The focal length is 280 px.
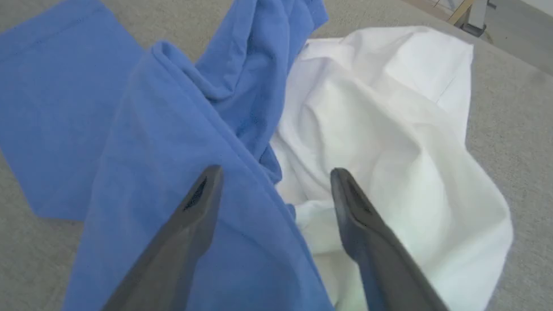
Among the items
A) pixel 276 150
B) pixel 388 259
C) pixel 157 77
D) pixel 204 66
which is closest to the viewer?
pixel 388 259

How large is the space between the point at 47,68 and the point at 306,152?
0.581ft

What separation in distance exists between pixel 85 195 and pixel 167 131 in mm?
81

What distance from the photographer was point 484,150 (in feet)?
0.650

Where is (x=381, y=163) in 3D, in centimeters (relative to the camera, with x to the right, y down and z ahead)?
(4.9, 0.4, 13.2)

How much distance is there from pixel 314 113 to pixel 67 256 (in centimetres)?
14.7

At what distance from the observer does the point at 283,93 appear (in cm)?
13.6

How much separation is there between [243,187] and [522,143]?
0.221 meters

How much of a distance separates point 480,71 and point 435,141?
0.149m

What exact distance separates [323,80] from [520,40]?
1016 mm

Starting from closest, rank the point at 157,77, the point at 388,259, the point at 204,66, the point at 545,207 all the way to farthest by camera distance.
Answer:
the point at 388,259, the point at 157,77, the point at 204,66, the point at 545,207

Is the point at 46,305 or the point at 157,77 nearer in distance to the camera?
the point at 157,77

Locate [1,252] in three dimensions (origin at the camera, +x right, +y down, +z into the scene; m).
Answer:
(-0.145, 0.051, 0.138)

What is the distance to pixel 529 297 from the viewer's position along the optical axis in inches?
6.43

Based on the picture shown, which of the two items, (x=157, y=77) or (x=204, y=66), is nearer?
(x=157, y=77)

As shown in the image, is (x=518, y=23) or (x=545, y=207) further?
(x=518, y=23)

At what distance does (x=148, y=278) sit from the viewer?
65 millimetres

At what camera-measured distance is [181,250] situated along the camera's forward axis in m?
0.074

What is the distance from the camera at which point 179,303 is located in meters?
0.069

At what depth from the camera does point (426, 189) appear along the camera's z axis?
0.412 ft

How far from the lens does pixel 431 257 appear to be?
126 mm

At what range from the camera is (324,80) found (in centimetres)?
14.2

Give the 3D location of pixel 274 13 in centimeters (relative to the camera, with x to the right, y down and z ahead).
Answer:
(-0.1, -6.7, 12.9)
